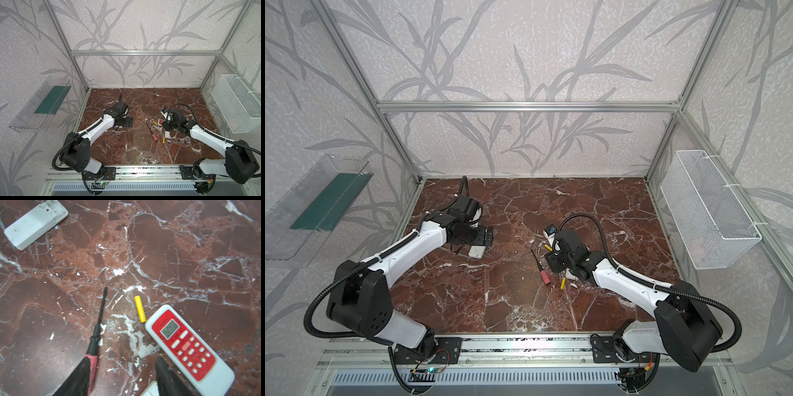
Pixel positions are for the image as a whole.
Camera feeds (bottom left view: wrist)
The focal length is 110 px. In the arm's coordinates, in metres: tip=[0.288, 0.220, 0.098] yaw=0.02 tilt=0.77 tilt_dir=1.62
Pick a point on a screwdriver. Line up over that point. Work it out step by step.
Screwdriver: at (94, 341)
Going straight down, the gripper lands at: (122, 349)
Gap right in the image: about -0.043 m
Gap up in the image: about 0.013 m
Image right, in the arm's axes = (cos(yaw), sin(yaw)) = (cos(0.02), sin(0.02)) = (1.000, 0.020)
Image up, in the arm's axes = (-sin(yaw), cos(yaw)) = (-0.020, 1.000)
Move = gap right * image right + gap up * image up = -0.043 * (1.000, 0.020) + 0.013 * (-0.020, 1.000) = (-0.043, 0.012) m
Target = tip + move = (0.288, 0.220) + (-0.043, 0.012) = (0.245, 0.232) m
Distance to move = sqrt((-0.043)^2 + 0.012^2) = 0.045 m
Lined up already (within 0.02 m)? 0.045 >= 0.02, so no
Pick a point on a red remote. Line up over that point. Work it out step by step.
Red remote: at (189, 349)
Going straight down, the gripper lands at: (122, 349)
Gap right in the image: about 0.100 m
Gap up in the image: about 0.002 m
Image right, in the arm's axes = (cos(yaw), sin(yaw)) = (cos(0.02), sin(0.02)) = (1.000, 0.020)
Image up, in the arm's axes = (-sin(yaw), cos(yaw)) = (-0.020, 1.000)
Move = gap right * image right + gap up * image up = 0.100 * (1.000, 0.020) + 0.002 * (-0.020, 1.000) = (0.100, 0.004) m
Target = tip + move = (0.288, 0.220) + (0.100, 0.004) = (0.388, 0.224) m
Distance to move = sqrt(0.100^2 + 0.004^2) = 0.100 m
Lined up already (within 0.02 m)? 0.100 >= 0.02, so no
